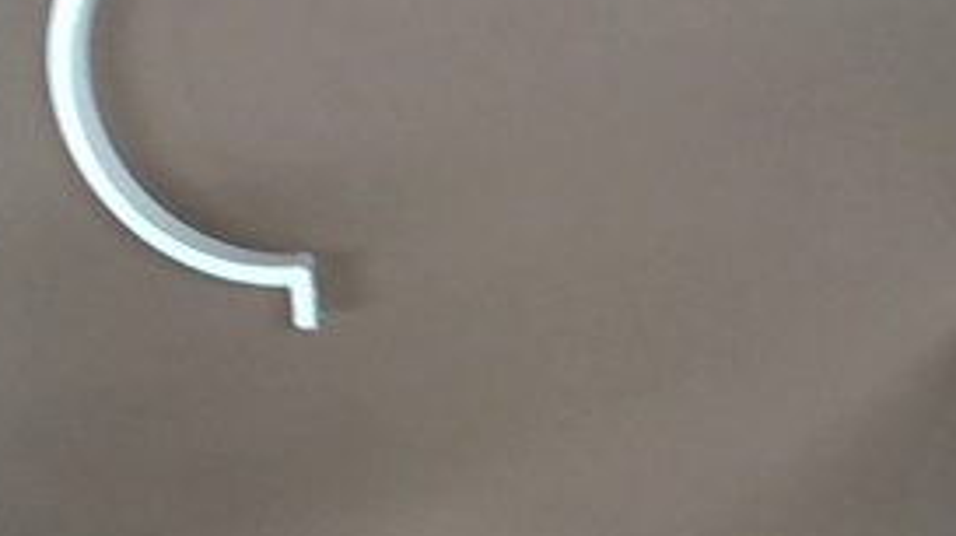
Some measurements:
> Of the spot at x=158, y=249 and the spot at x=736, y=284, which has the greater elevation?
The spot at x=158, y=249
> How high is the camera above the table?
52.5 cm
